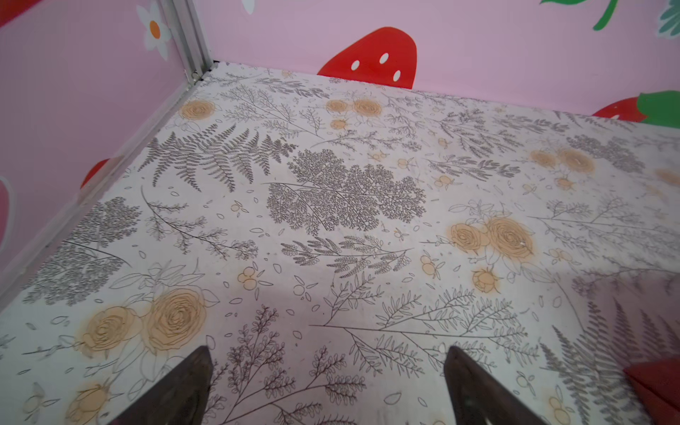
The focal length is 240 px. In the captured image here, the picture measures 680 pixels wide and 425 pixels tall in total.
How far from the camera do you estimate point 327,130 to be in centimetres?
29.1

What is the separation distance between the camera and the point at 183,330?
0.525ft

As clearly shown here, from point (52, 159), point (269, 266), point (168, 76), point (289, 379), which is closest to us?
point (289, 379)

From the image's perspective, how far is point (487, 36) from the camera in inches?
13.02

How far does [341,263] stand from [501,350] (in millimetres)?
125

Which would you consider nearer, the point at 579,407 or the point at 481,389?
the point at 481,389

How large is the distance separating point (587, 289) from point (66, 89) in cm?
50.2

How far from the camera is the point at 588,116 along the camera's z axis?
1.143 feet

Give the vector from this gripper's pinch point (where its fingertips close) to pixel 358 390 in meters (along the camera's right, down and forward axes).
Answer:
(0.019, 0.046, 0.054)

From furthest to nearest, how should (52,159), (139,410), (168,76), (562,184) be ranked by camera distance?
(168,76), (562,184), (52,159), (139,410)

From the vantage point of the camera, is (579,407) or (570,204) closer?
(579,407)

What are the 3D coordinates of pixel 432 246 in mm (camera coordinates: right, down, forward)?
(90, 20, 209)

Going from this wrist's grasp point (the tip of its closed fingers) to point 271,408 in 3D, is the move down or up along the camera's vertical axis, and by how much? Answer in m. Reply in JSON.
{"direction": "down", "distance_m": 0.051}

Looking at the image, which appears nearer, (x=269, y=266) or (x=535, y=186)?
(x=269, y=266)

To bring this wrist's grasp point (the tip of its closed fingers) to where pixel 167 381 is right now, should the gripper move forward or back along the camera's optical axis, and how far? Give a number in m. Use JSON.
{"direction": "back", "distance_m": 0.019}

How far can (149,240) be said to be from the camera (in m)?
0.20

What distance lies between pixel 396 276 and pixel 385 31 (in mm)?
336

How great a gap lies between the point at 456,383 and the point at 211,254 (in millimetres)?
179

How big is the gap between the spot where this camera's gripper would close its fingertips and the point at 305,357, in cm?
7.1

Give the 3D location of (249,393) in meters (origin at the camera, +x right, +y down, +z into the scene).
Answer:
(-0.049, 0.096, 0.144)

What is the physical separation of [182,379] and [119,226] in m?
0.19

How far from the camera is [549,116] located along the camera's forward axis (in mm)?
342

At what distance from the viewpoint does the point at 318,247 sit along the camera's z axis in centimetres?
20.1

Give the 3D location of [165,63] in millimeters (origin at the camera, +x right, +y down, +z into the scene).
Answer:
(-237, -215, 342)

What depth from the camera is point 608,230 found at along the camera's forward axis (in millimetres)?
231

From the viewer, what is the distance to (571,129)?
1.070ft

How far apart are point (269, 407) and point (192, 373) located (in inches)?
3.25
